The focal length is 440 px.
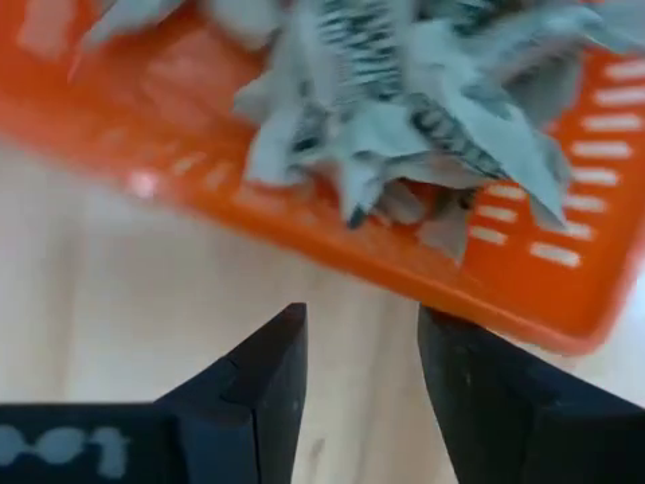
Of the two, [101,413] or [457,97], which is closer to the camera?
[101,413]

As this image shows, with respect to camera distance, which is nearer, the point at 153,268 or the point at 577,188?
the point at 577,188

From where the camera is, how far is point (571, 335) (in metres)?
0.092

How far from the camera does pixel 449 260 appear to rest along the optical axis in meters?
0.133

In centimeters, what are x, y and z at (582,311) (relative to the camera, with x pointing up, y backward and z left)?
(-1.5, -9.5, -5.8)

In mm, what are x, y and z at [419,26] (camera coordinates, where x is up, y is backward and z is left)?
(48, -97, -22)

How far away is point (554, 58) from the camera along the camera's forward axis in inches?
4.06

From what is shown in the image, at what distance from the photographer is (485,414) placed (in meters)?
0.071

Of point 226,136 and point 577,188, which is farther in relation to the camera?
point 226,136

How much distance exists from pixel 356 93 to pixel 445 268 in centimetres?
5.0

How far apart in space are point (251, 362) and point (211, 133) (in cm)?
7.8

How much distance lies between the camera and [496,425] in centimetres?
6.8

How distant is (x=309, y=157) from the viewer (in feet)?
0.347

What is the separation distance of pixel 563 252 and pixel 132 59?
0.124 m

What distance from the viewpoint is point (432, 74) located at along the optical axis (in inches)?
3.76

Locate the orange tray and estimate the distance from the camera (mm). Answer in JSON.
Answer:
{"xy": [567, 291], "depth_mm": 99}

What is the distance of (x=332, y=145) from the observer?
10.2 centimetres
